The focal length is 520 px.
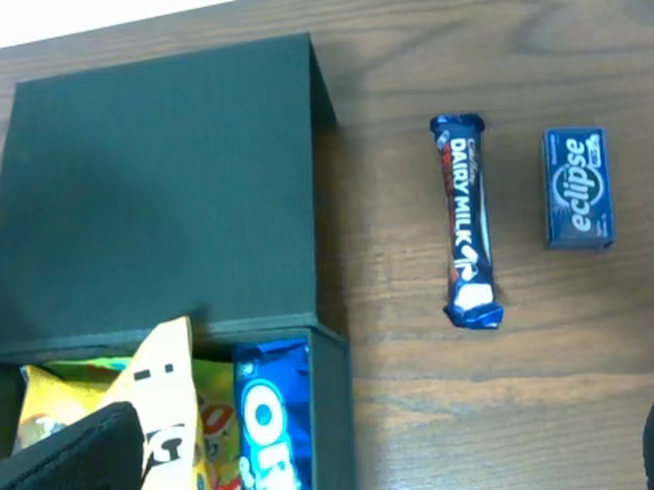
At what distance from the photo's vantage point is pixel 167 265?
293mm

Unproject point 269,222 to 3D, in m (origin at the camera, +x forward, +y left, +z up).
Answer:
(0.285, 0.030, 0.012)

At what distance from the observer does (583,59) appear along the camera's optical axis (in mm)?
354

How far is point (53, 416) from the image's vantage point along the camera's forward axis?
0.998 feet

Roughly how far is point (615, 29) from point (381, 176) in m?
0.203

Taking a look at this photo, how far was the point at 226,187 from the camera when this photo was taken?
11.79 inches

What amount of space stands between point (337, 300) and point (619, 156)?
21.4 centimetres

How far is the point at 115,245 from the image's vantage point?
0.306 meters

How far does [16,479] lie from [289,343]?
215mm

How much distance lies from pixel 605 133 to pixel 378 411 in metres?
0.241

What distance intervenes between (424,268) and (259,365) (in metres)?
0.125

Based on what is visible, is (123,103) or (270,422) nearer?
(270,422)

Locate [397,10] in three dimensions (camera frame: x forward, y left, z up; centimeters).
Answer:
(40.6, -5.7, 18.6)

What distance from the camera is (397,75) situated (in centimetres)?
38.8

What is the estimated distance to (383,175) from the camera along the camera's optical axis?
36.6 cm

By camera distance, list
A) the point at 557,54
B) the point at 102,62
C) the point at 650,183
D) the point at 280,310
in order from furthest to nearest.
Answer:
the point at 102,62, the point at 557,54, the point at 650,183, the point at 280,310

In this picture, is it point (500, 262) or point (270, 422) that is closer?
point (270, 422)

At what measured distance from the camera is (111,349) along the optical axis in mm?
299

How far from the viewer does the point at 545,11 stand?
1.224 ft

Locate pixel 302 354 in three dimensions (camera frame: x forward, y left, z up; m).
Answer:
(0.285, 0.013, -0.060)

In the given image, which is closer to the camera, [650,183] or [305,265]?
[305,265]

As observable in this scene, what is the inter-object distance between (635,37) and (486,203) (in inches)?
6.61

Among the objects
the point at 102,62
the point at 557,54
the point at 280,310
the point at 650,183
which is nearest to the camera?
the point at 280,310
